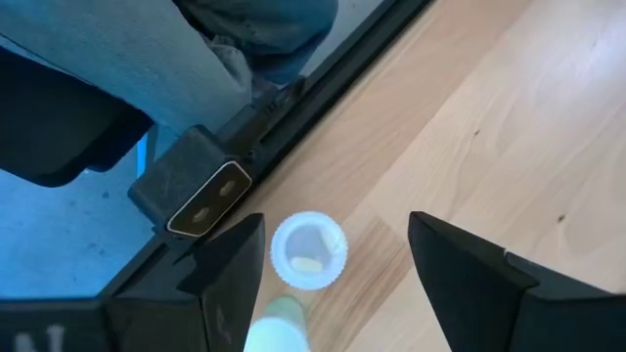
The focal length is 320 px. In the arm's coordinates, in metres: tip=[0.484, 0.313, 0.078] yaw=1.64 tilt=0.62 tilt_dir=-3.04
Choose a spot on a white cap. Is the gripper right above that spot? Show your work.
White cap: pixel (309, 243)
Where the gripper would land: (339, 233)
Gap right in the image ≈ -0.012 m
Gap up in the image ≈ -0.004 m
Image right, in the arm's axes = (cos(yaw), sin(yaw)) = (cos(1.64), sin(1.64)) = (-0.069, 0.998)
Image up, in the arm's axes = (-sin(yaw), cos(yaw)) = (-0.998, -0.069)
Move = gap right × image right + gap up × image up = -0.012 × (-0.069, 0.998) + (-0.004) × (-0.998, -0.069) = (0.005, -0.012) m
Target = tip + move = (0.484, 0.313) + (0.005, -0.012) = (0.489, 0.301) m
Distance to move = √(0.005² + (-0.012)²) = 0.013 m
Lined up (within 0.02 m)? 0.013 < 0.02, so yes
